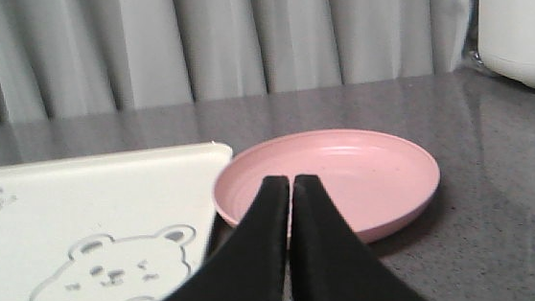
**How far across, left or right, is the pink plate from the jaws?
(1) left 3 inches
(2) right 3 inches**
2

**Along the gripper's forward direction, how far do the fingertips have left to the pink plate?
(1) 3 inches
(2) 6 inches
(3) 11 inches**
3

